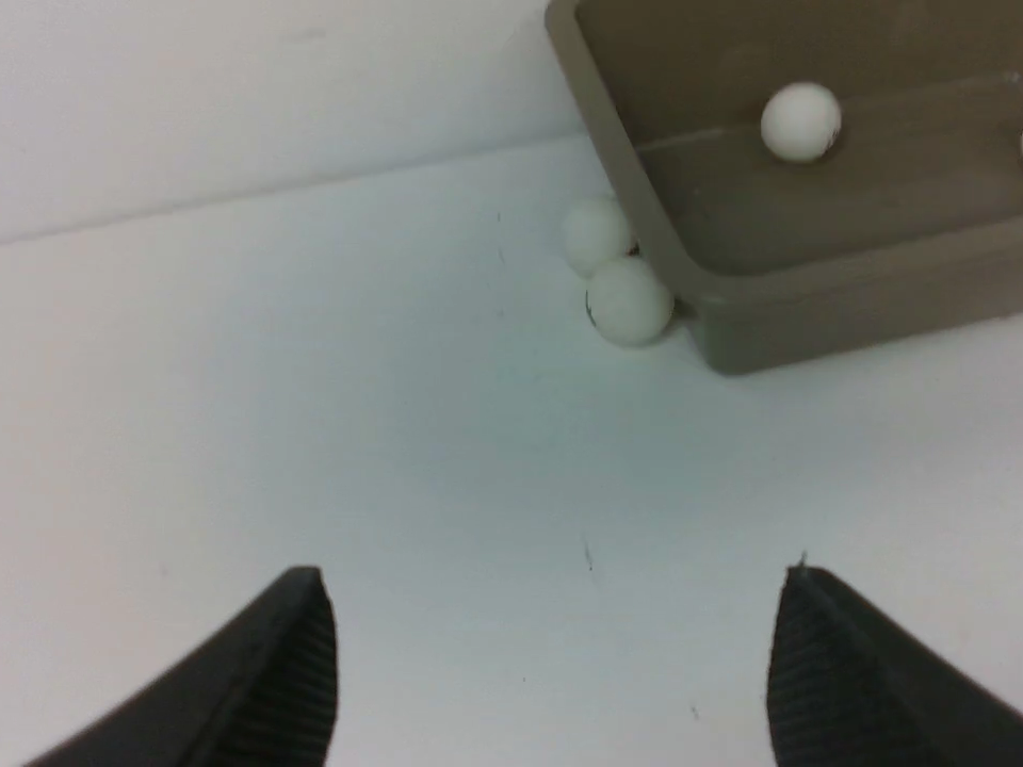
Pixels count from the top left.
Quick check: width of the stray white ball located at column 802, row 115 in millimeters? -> 39
